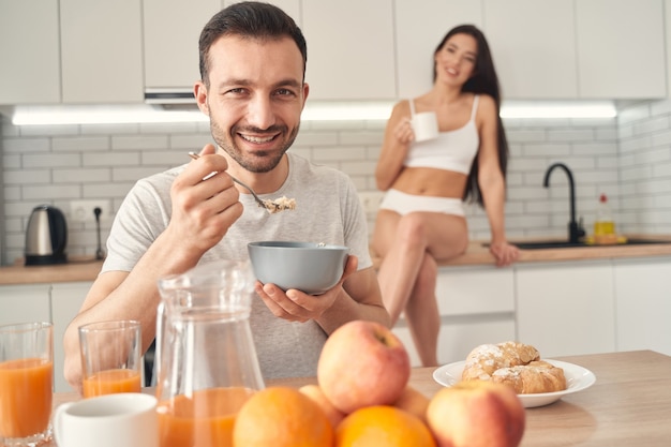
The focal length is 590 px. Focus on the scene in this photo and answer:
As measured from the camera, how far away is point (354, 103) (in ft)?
9.27

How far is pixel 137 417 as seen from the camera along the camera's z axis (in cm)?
49

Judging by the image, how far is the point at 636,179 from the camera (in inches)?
127

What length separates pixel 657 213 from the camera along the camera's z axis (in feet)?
10.2

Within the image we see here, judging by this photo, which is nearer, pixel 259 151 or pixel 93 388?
pixel 93 388

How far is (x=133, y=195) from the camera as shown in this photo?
1281mm

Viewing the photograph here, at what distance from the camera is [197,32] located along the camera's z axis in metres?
2.64

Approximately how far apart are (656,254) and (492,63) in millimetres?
1123

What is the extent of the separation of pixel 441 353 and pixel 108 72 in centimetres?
191

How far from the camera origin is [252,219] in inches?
51.9

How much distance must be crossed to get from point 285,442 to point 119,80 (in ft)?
8.15

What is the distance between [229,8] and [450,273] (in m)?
1.57

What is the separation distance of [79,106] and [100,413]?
2.51 metres

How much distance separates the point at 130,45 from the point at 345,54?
97 cm

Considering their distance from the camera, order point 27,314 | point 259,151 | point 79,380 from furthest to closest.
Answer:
point 27,314 > point 259,151 > point 79,380

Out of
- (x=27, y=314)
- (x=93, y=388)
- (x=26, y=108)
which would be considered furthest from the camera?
(x=26, y=108)

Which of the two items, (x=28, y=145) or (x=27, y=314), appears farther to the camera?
(x=28, y=145)

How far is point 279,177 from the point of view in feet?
4.56

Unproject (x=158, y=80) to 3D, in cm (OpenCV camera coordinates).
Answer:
(-80, -64, 264)

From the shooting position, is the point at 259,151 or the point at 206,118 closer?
the point at 259,151

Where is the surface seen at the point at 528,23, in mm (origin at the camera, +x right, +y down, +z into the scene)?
(945, -979, 2861)

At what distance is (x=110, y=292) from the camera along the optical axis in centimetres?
116

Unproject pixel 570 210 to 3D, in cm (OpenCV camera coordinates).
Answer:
(130, -7, 324)
